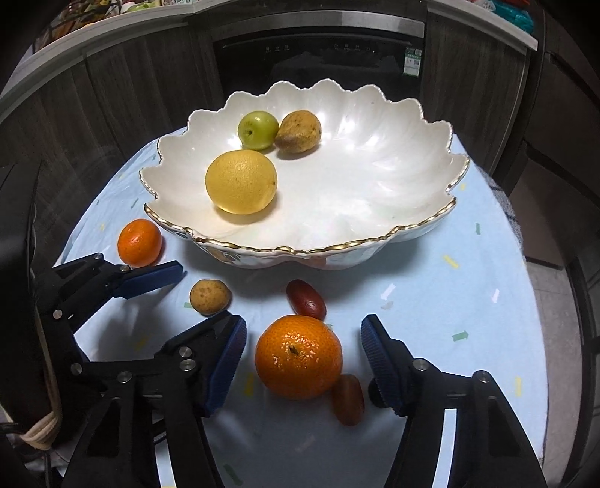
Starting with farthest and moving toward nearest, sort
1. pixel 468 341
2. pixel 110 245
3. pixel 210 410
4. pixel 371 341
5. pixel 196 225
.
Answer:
pixel 110 245, pixel 196 225, pixel 468 341, pixel 371 341, pixel 210 410

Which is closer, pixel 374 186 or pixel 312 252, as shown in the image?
pixel 312 252

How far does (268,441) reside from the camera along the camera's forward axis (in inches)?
4.02

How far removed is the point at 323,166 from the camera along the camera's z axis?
233 mm

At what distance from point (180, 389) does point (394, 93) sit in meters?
0.721

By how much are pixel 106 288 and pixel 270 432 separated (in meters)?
0.135

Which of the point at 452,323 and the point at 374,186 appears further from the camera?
the point at 374,186

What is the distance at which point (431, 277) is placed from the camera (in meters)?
0.155

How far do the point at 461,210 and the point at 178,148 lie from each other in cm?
30.0

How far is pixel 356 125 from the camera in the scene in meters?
0.252

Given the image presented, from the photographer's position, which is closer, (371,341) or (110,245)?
(371,341)

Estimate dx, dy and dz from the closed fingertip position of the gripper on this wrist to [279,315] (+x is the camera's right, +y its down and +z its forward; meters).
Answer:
(-0.017, 0.002, 0.021)

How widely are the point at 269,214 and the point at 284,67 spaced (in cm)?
58.4

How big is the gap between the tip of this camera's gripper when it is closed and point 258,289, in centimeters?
4.9

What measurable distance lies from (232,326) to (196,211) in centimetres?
12.4

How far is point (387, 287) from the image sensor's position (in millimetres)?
155

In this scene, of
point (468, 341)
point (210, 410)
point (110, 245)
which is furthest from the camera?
point (110, 245)

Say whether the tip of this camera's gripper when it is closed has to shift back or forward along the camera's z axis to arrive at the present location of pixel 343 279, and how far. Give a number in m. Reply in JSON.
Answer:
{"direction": "forward", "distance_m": 0.033}

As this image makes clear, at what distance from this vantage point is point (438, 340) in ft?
0.419

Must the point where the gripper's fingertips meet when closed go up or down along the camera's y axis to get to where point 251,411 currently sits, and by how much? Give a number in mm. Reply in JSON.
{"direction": "down", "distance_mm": 56}

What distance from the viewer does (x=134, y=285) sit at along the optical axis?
5.03 inches

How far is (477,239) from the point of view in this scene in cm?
16.8

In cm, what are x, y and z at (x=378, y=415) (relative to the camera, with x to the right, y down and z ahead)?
(4.4, 9.2, 10.7)

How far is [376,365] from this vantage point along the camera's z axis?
0.083 meters

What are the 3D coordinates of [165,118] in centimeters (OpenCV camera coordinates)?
(-36.0, -36.2, 44.2)

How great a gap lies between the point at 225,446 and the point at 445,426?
0.445 feet

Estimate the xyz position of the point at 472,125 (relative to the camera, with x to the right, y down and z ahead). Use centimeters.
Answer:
(51.1, -40.0, 47.1)
